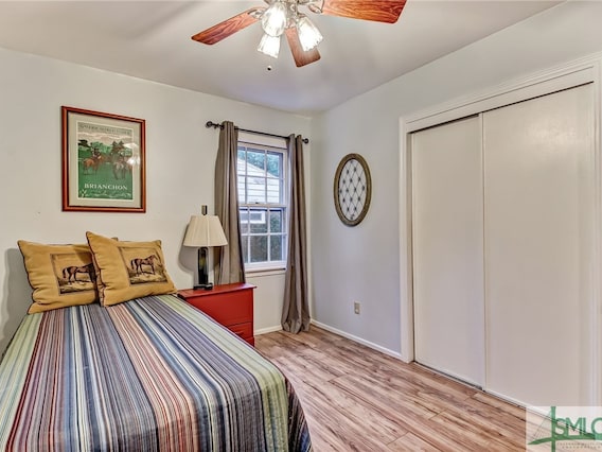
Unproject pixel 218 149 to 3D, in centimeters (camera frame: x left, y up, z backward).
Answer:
(82, 76, -317)

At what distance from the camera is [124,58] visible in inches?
96.1

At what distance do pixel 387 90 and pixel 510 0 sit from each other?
1156 millimetres

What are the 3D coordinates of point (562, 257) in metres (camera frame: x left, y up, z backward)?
(-1.55, -0.19, -1.94)

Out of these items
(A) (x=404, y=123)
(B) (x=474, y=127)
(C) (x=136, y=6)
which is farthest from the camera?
(A) (x=404, y=123)

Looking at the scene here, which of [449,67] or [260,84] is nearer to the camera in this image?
[449,67]

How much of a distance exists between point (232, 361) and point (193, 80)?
2.49m

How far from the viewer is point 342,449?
1.72 metres

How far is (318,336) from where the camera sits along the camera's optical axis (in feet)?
11.2

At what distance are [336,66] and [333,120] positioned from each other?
0.96 meters

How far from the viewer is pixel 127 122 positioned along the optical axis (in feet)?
8.93

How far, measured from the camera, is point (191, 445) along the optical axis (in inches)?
37.1

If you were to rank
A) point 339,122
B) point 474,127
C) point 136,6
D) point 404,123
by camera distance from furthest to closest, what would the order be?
point 339,122 > point 404,123 > point 474,127 > point 136,6

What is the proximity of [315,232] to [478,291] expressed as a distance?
1880 millimetres

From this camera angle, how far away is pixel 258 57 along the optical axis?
95.7 inches

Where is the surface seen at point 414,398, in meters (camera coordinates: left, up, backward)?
(-0.78, -1.18, -2.21)

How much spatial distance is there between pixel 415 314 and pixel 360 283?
2.00 feet

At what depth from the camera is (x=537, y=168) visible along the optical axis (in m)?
2.03

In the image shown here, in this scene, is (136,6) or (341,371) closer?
(136,6)

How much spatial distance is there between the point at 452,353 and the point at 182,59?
10.2ft

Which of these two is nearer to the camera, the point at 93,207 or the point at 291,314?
the point at 93,207

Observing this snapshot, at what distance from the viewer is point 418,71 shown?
267 centimetres

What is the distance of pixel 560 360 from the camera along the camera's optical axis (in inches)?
76.4
